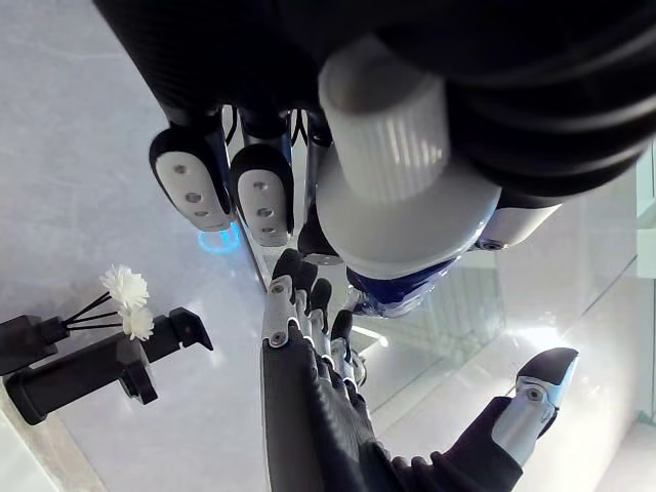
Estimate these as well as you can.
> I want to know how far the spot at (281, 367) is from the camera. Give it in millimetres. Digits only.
114
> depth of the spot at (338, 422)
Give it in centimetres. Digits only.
10.4
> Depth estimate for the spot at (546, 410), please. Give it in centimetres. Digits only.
12.2
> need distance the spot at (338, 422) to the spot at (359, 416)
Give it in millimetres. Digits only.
33
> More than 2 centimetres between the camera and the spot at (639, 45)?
yep
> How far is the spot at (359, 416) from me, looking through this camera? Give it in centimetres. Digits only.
13.3
